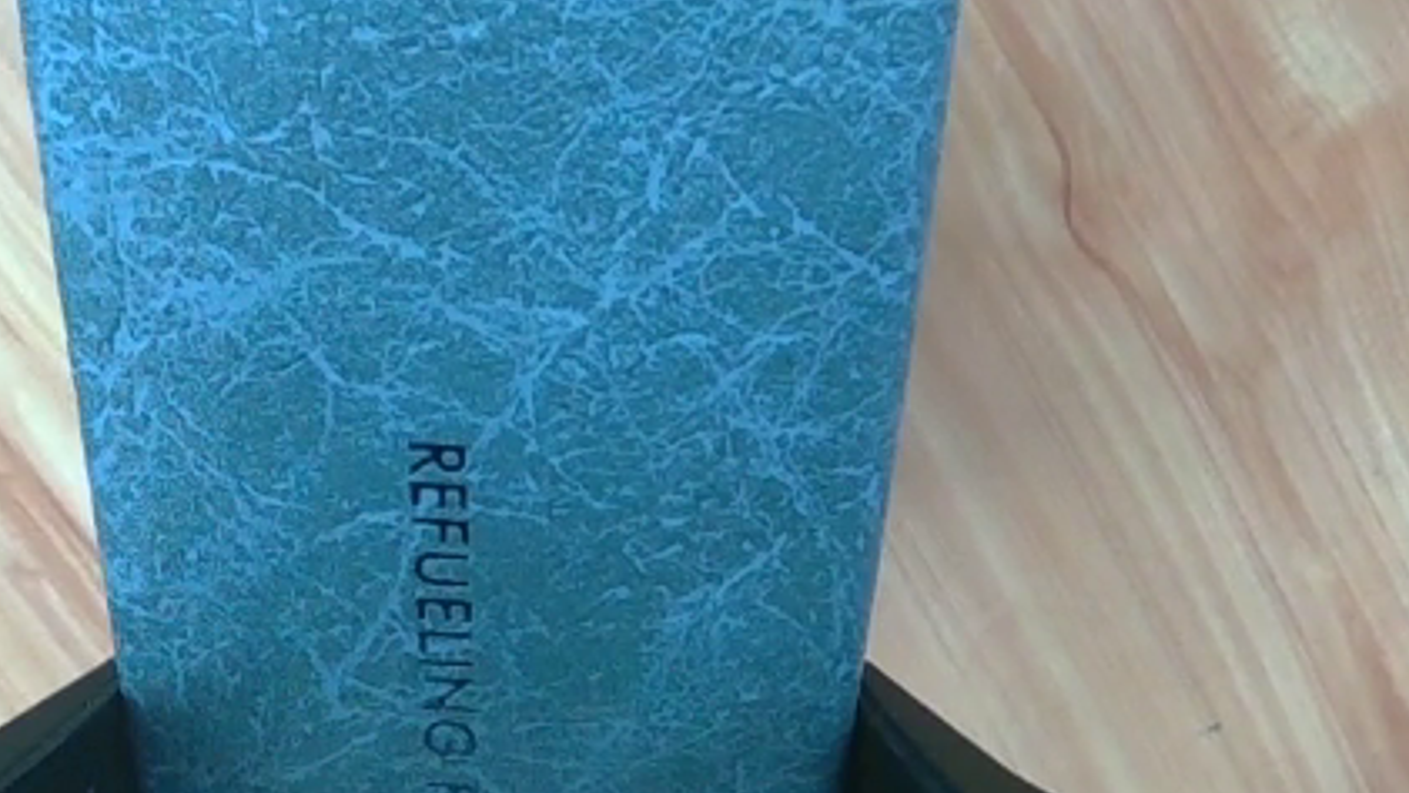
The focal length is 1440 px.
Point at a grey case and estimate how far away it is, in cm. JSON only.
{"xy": [486, 45], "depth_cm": 9.6}
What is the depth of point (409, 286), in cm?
10.4
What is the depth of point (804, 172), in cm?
9.8
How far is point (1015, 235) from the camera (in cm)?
24.3
